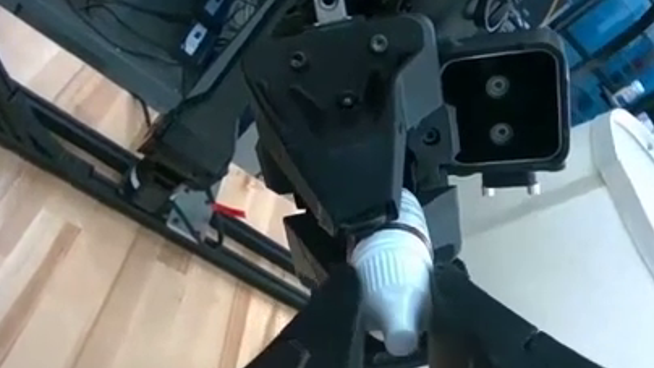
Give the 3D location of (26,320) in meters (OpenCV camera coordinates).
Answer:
(-0.274, 0.125, 0.488)

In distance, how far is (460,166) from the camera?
19.2cm

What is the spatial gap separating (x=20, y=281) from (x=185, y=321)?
0.563ft

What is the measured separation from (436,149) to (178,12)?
1.99 meters

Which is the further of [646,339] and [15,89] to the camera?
[15,89]

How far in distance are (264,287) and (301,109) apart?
22.83 inches

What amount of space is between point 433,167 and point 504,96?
0.120 feet

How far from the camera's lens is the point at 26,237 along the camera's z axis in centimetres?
53.1

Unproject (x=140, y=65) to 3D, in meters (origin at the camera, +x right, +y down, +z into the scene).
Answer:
(-0.623, -0.394, 1.813)

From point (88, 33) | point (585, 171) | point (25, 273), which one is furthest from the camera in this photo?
point (88, 33)

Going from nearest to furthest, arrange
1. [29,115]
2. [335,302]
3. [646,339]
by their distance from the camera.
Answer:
[335,302] → [646,339] → [29,115]

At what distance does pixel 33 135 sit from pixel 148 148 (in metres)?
0.12

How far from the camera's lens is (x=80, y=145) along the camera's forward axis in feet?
2.05

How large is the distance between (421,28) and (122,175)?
0.57 m

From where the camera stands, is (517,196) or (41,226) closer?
(517,196)

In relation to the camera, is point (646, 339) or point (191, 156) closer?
point (646, 339)

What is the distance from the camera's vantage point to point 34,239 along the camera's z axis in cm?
53.7

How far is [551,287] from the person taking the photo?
38.7 centimetres

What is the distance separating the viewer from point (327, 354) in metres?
0.07

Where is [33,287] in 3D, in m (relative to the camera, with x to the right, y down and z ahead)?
(-0.278, 0.099, 0.508)

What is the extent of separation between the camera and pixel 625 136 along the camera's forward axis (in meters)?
0.42

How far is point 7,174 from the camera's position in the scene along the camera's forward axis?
0.56m

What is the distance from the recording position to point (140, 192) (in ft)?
2.01
